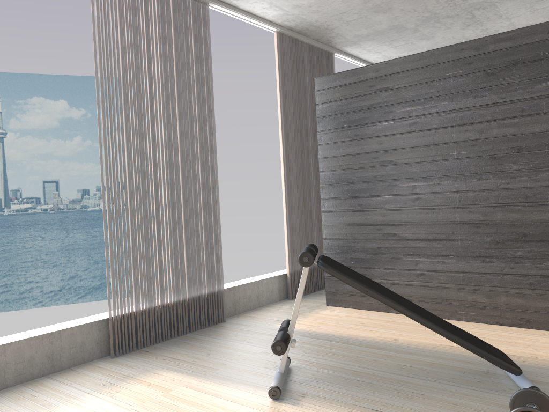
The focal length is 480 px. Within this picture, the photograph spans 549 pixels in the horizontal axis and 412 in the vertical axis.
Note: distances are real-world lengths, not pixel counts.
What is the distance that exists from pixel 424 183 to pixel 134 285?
2387mm

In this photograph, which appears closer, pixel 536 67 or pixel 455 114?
pixel 536 67

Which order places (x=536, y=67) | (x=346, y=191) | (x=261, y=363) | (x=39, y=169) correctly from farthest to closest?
(x=39, y=169) → (x=346, y=191) → (x=536, y=67) → (x=261, y=363)

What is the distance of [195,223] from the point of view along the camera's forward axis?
153 inches

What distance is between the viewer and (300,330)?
3697 mm

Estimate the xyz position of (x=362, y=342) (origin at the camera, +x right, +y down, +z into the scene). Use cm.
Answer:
(61, 95, 330)

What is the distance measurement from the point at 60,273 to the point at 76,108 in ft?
34.9

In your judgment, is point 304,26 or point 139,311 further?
point 304,26

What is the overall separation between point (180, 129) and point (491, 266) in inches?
102

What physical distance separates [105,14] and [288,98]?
83.2 inches

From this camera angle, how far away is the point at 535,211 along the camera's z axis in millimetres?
3354

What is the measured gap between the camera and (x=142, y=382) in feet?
9.06

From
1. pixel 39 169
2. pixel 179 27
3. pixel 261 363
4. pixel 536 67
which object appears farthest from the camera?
pixel 39 169

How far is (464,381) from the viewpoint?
253cm

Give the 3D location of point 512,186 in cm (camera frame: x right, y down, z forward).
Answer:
(172, -14, 344)

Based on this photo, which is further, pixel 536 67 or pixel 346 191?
pixel 346 191

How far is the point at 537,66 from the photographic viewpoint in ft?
10.9

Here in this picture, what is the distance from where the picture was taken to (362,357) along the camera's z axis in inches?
118

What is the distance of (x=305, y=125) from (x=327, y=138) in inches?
30.3

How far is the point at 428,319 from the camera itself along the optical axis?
239 cm

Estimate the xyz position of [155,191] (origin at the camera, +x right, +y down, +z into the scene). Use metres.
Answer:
(-0.89, -0.11, 3.56)

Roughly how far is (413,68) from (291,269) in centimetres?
223

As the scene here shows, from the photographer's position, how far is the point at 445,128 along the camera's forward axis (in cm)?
373
